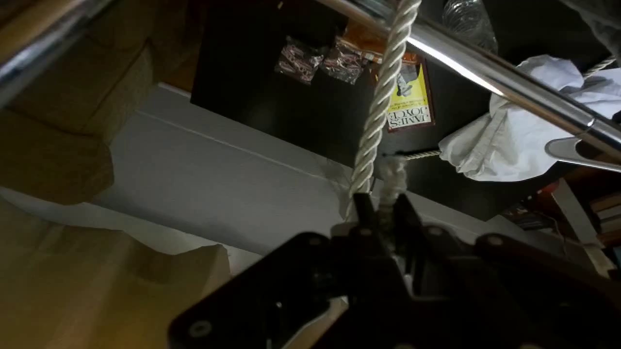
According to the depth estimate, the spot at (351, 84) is 75.3 cm from the camera.
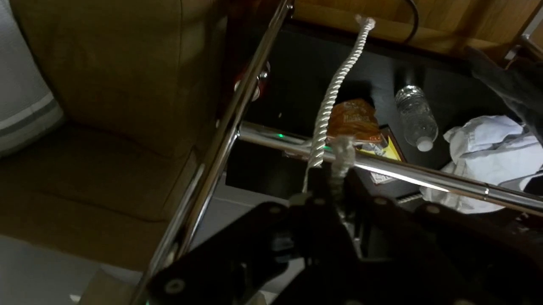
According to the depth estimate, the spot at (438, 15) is 102.9 cm from the camera.
